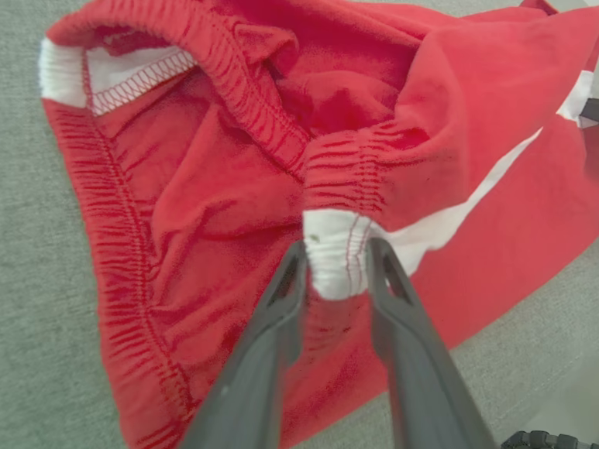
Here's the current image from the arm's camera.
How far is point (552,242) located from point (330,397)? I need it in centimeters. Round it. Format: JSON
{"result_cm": 16}
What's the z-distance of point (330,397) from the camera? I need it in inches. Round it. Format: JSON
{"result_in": 5}
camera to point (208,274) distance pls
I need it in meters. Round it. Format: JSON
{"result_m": 0.13}
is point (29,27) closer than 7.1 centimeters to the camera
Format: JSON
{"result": false}
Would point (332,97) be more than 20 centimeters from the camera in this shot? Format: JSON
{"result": false}
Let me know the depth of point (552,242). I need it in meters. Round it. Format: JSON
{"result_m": 0.20}
